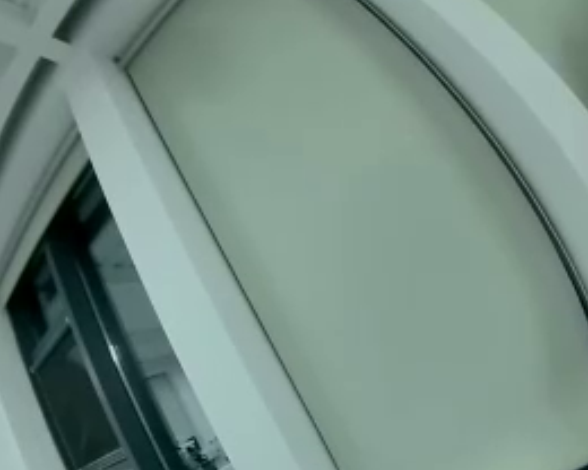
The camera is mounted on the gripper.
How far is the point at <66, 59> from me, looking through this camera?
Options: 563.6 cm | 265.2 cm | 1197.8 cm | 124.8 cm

124.8 cm

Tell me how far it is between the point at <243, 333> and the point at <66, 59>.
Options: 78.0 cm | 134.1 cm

134.1 cm

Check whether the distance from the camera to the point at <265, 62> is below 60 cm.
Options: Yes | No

No

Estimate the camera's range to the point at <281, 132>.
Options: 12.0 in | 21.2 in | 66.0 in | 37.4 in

37.4 in

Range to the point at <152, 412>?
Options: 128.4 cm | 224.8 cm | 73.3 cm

128.4 cm

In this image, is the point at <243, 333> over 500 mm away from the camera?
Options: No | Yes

Yes

